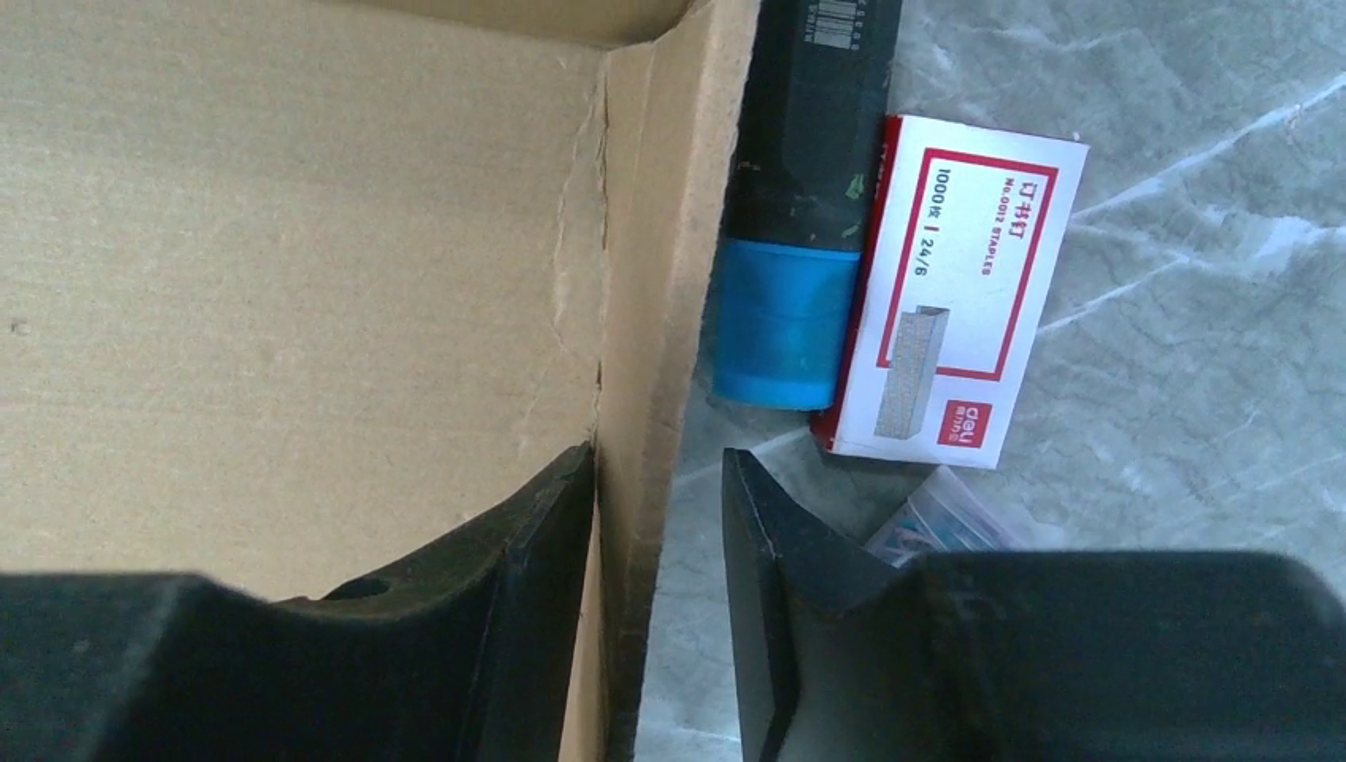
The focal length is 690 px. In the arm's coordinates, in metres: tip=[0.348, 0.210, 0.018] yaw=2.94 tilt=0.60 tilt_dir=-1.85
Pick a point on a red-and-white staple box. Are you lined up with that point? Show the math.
Red-and-white staple box: pixel (953, 302)
Spot straight below the gripper: (659, 464)
Error right in the image ≈ 0.059 m
Error up in the image ≈ 0.036 m
Image right, in the arm's axes = (cos(yaw), sin(yaw)) = (cos(2.94), sin(2.94)) = (-0.980, 0.200)
Image up, in the arm's axes = (-sin(yaw), cos(yaw)) = (-0.200, -0.980)
Move = error right × image right + error up × image up = 0.059 × (-0.980, 0.200) + 0.036 × (-0.200, -0.980) = (-0.065, -0.023) m
Target = tip + move = (0.348, 0.210) + (-0.065, -0.023) = (0.283, 0.187) m
Distance to move = √((-0.065)² + (-0.023)²) = 0.069 m
Lined up (within 0.02 m)? 0.069 ≥ 0.02, so no
